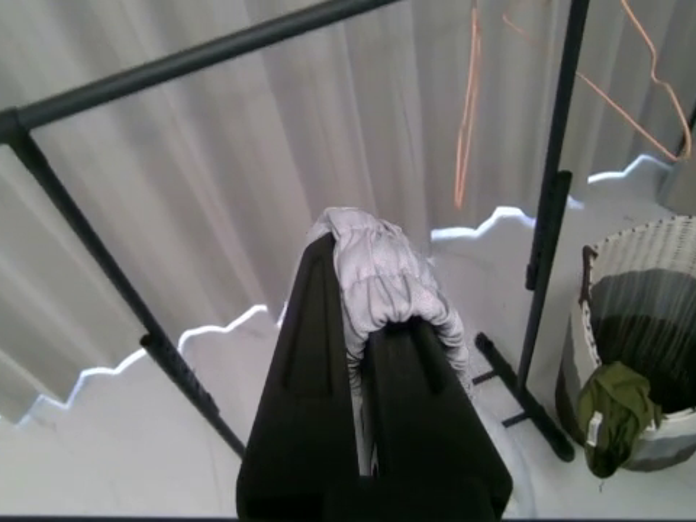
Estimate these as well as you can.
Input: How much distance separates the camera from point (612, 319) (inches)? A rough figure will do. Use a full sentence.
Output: The range from the camera to point (612, 319) is 51 in.
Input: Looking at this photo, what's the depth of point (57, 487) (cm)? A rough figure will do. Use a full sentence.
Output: Along the camera's viewing axis, point (57, 487) is 134 cm out.
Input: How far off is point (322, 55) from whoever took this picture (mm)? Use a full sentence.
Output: Point (322, 55) lies at roughly 1183 mm from the camera.
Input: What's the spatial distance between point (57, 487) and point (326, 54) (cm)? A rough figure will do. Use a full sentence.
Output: The estimated distance from point (326, 54) to point (57, 487) is 149 cm.
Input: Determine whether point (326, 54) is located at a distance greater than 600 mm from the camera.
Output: Yes.
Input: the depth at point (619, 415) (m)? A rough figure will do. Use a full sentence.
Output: In this image, the depth of point (619, 415) is roughly 0.84 m.
